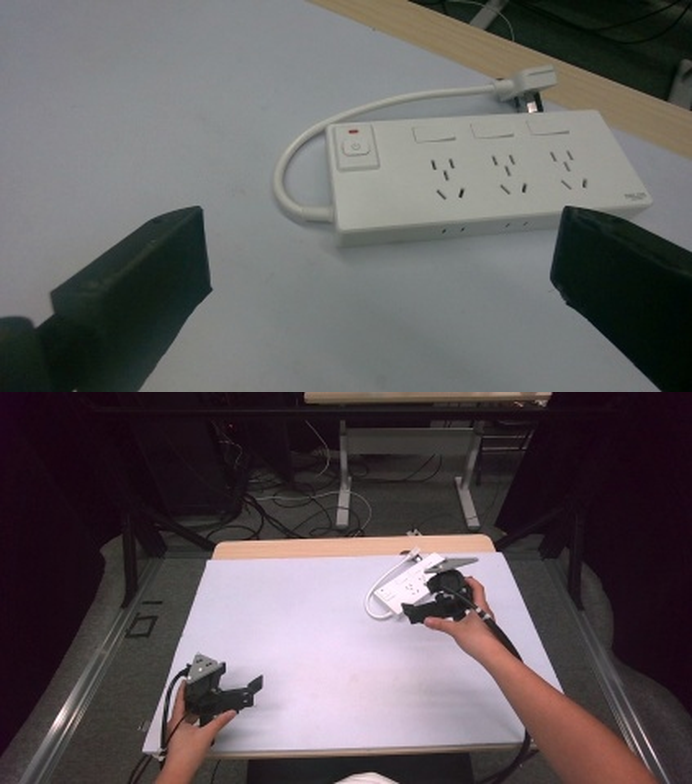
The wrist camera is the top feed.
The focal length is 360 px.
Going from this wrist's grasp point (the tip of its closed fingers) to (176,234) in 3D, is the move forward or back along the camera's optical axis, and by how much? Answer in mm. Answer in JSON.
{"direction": "back", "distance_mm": 35}

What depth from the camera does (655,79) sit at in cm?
125.2

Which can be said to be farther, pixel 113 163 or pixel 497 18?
pixel 497 18

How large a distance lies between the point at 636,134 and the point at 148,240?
403 millimetres

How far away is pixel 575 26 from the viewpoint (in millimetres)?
1382

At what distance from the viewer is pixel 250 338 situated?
203 mm

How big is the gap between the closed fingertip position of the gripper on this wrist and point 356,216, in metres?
0.108

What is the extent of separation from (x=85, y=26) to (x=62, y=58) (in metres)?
0.044

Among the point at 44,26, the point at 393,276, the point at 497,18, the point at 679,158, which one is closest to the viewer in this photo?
the point at 393,276

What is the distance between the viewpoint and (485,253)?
0.237 metres

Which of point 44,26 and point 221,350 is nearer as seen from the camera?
point 221,350

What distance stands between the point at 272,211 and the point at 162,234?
0.564 ft

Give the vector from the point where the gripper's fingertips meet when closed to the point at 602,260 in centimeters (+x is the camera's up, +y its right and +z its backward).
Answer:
(-0.7, 4.7, 3.6)

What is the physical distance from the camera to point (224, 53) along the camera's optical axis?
1.066 feet

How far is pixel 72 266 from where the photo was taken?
0.219 m

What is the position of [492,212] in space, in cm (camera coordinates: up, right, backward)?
(-1.1, 9.3, -22.5)

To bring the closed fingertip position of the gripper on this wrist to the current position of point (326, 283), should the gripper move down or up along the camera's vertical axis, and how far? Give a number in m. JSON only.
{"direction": "down", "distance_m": 0.048}

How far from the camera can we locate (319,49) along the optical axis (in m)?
0.333

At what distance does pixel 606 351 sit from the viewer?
209mm

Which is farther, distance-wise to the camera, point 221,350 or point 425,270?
point 425,270

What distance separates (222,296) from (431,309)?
0.418 ft

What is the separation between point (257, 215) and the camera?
9.58 inches

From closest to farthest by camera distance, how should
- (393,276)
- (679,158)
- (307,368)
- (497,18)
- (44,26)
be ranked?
1. (307,368)
2. (393,276)
3. (679,158)
4. (44,26)
5. (497,18)

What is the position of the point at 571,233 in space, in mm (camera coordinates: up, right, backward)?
(-9, 54, -83)

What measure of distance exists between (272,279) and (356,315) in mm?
56

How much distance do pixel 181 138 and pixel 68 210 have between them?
3.49 inches

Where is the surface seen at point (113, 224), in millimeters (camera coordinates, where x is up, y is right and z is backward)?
(-19, -154, -235)
